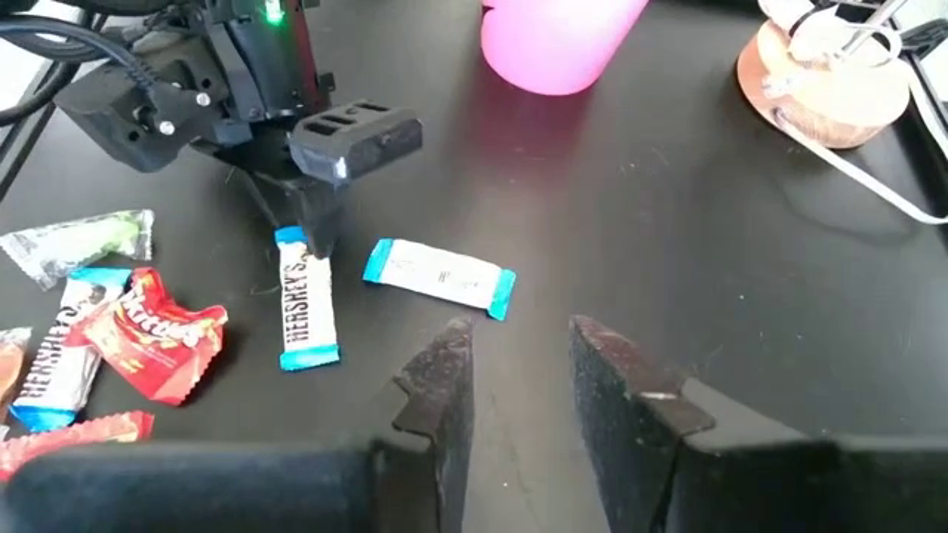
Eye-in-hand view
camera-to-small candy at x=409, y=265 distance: 309 millimeters
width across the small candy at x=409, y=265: 29 millimeters
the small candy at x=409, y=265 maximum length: 94 millimeters
